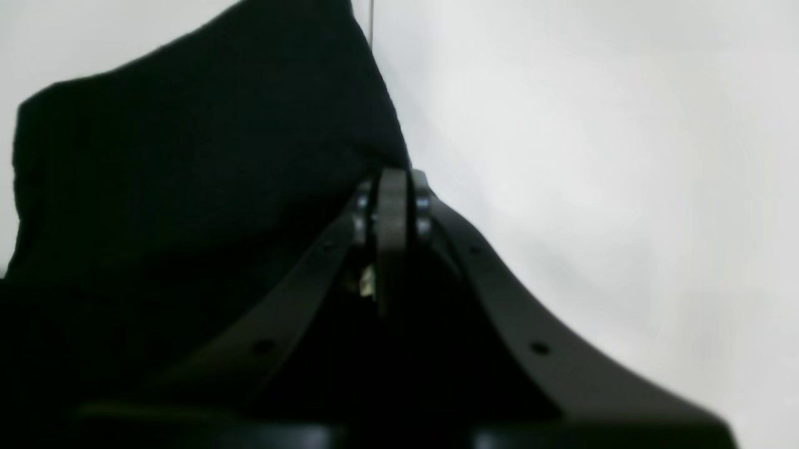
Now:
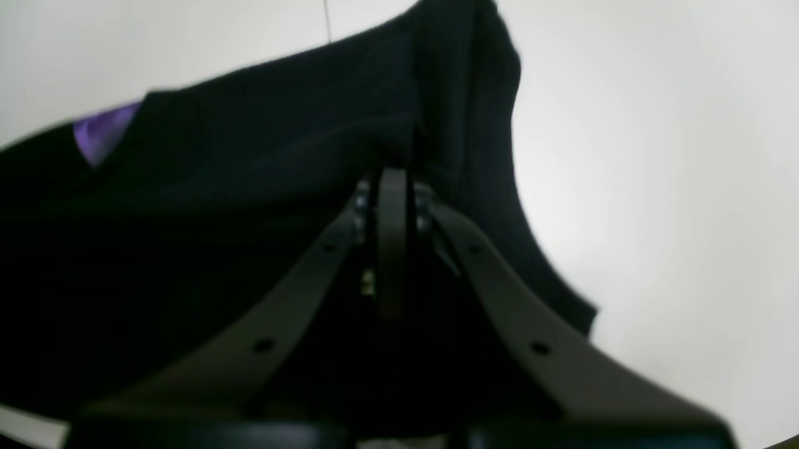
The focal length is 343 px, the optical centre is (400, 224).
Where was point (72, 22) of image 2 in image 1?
out of view
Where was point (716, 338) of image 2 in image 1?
out of view
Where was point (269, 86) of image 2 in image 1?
out of view
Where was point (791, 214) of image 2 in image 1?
out of view
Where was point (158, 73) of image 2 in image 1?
out of view
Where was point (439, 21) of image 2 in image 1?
out of view
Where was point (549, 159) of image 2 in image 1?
out of view
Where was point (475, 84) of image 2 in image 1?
out of view
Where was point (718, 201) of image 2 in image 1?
out of view
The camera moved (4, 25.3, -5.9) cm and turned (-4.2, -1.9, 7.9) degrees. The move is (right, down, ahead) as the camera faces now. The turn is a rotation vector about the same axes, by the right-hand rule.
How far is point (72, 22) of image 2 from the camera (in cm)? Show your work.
In image 1: out of view, so can't triangulate
Estimated depth: about 22.3 cm
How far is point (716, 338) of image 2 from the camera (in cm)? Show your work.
In image 1: out of view, so can't triangulate
Estimated depth: about 16.1 cm
